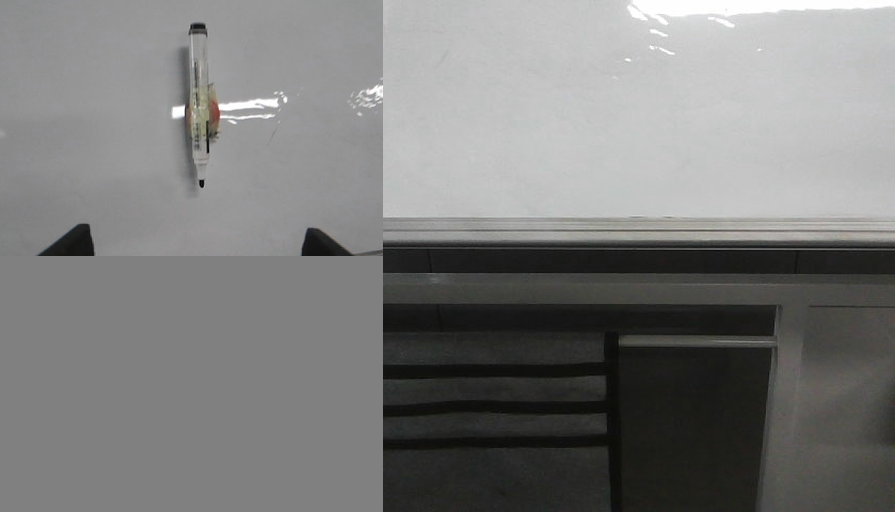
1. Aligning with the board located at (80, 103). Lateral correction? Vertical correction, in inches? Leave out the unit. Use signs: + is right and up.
-3.8, 0.3
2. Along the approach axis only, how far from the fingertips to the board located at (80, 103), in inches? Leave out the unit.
7.5
